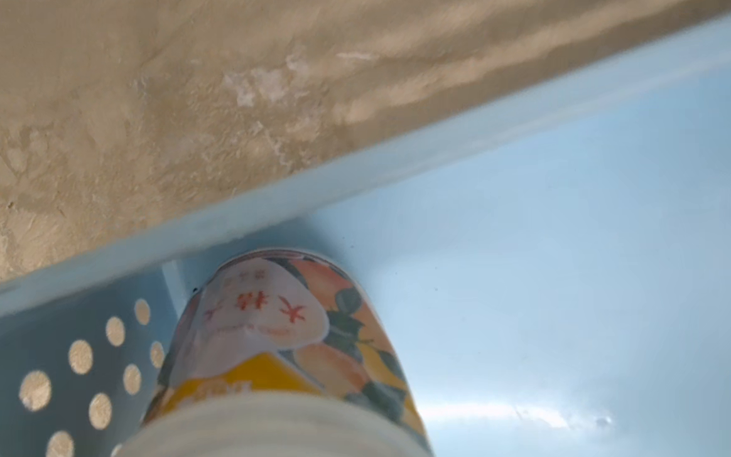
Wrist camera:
Find the depth of the spot at (206, 68). Give it in cm. Answer in JSON.
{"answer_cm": 13.8}
Which is more close to camera, the spot at (522, 331) or the spot at (110, 373)? Answer in JSON.
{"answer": "spot at (110, 373)"}
Give me the depth of the spot at (619, 452). Give it in cm. Answer in JSON.
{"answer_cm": 16.3}
please estimate depth for the spot at (226, 179)
Give it in cm. Answer in JSON.
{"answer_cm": 14.4}
please estimate depth for the spot at (662, 230)
Give it in cm. Answer in JSON.
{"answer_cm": 15.2}
